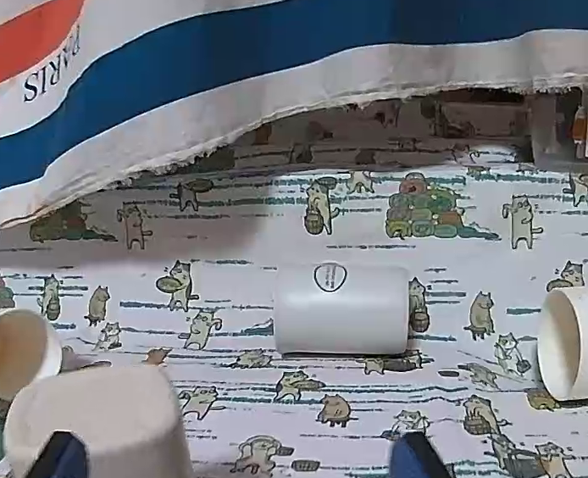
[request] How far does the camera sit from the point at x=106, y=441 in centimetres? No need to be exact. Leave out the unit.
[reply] 15
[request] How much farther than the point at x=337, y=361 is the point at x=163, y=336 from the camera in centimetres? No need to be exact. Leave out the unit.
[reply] 7
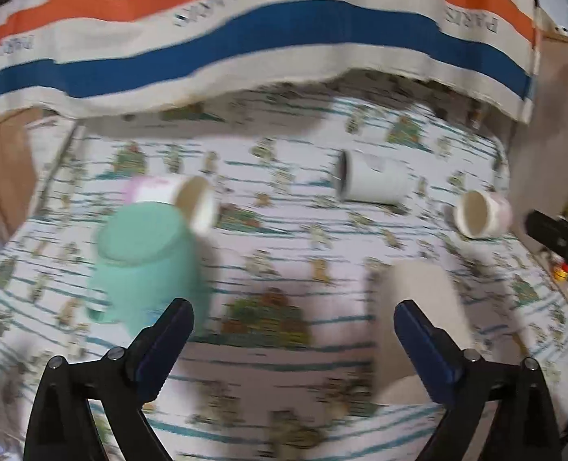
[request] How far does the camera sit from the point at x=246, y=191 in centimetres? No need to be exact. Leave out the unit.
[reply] 39
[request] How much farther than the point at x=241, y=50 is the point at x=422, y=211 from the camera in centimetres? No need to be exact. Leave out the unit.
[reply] 16
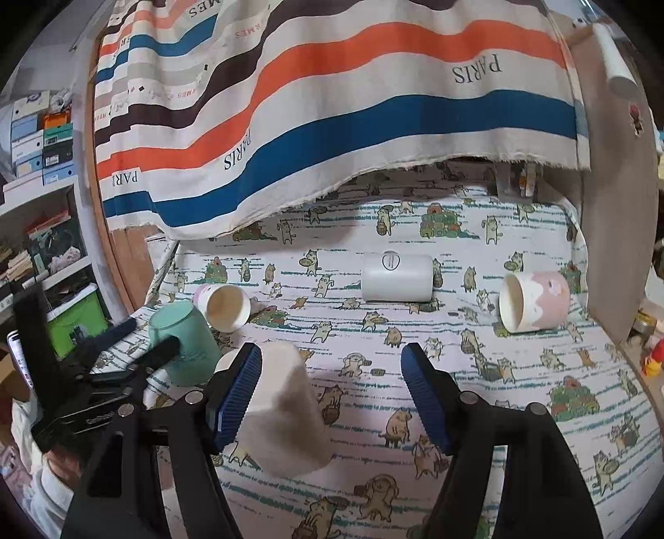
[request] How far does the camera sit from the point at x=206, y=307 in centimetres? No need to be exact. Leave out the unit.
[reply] 35
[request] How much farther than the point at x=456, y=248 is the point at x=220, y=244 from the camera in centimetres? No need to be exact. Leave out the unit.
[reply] 14
